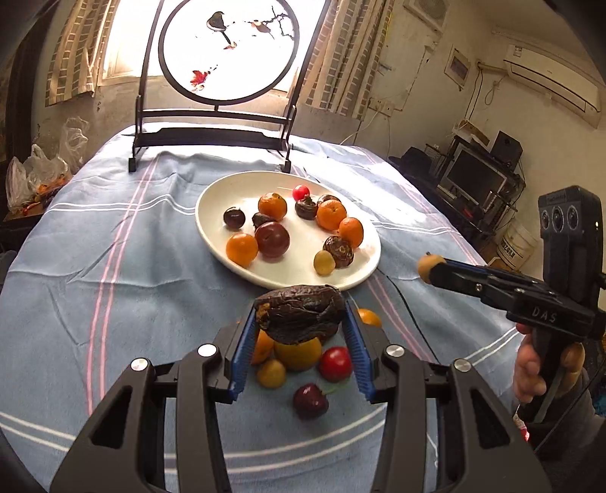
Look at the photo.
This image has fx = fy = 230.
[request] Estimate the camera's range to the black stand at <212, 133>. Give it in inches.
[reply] roughly 17.6 inches
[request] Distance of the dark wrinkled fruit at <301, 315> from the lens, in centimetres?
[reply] roughly 10.0 centimetres
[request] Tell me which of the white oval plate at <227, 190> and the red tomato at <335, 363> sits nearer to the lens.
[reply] the red tomato
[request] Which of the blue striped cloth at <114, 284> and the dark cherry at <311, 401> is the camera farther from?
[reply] the blue striped cloth
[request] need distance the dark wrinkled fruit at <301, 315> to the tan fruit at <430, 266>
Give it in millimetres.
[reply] roughly 113 millimetres
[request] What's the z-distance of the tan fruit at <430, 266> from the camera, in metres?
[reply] roughly 0.155 metres
